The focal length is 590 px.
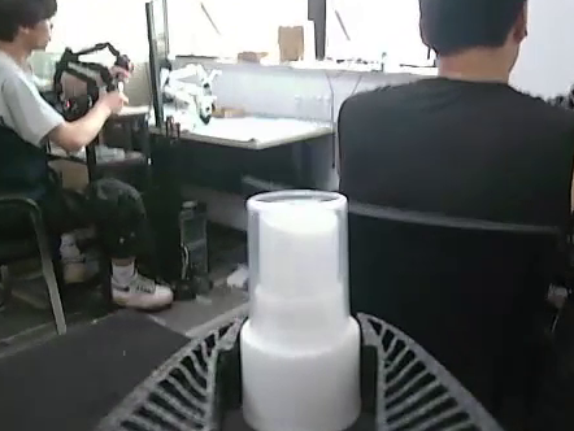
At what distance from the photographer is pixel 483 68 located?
828mm

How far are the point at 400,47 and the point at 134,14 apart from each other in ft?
4.366

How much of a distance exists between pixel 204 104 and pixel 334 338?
2390mm

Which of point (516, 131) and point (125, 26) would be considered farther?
point (125, 26)

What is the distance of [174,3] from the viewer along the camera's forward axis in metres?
2.880

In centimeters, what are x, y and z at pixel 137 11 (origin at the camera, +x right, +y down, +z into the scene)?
(-69.9, -95.8, 284.3)

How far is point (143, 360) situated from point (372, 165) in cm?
41.2

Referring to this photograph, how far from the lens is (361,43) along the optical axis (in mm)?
2334

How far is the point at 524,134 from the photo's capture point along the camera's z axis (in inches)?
30.65

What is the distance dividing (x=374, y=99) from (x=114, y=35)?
2278mm

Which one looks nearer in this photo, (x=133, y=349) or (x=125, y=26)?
(x=133, y=349)

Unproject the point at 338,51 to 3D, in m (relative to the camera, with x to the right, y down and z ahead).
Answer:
(0.210, -0.671, 2.407)

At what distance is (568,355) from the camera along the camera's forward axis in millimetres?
1138

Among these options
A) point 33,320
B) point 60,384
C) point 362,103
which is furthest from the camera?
point 33,320

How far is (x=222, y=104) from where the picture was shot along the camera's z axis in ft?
9.038

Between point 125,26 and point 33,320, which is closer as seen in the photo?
point 33,320

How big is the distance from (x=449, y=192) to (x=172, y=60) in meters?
2.415

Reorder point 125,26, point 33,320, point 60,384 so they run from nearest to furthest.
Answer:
point 60,384 < point 33,320 < point 125,26

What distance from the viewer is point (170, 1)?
2874 millimetres

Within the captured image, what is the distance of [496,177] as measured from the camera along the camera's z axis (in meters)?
0.785

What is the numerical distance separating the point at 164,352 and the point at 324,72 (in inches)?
72.14

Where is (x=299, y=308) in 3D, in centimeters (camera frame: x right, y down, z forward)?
(0.2, 1.7, 10.7)

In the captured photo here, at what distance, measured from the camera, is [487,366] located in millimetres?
802
